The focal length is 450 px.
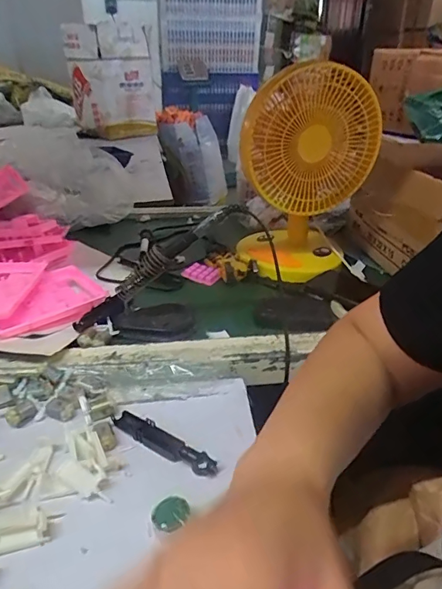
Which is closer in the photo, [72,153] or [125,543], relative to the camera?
[125,543]

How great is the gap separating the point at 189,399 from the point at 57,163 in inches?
27.67

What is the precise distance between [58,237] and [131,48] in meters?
1.21

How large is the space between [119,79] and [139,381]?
1.55m

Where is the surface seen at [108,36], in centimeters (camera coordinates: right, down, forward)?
(-40.1, -91.7, 158.9)

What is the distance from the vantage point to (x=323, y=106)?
0.65 meters

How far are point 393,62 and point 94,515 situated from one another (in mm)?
1996

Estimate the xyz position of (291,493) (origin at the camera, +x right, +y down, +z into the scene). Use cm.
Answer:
(3.4, 9.8, 22.0)

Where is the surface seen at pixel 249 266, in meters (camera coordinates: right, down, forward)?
(0.047, -0.046, 0.744)

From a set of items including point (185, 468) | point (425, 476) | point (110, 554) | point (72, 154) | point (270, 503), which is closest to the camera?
point (270, 503)

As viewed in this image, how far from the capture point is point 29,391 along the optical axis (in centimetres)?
49.7

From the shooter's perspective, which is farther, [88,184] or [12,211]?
[88,184]

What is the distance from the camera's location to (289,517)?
204mm

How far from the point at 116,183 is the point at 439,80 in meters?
1.32

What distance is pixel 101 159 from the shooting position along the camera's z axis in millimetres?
1093

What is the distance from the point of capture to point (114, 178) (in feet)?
3.67

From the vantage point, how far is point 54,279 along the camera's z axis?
2.306ft

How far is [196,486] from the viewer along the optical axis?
407 mm

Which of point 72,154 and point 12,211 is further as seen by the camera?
point 72,154

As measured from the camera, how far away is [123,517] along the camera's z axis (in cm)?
38.1

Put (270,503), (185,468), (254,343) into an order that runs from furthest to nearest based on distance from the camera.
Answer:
(254,343), (185,468), (270,503)

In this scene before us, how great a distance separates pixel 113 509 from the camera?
387mm

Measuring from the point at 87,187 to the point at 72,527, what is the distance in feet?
2.65
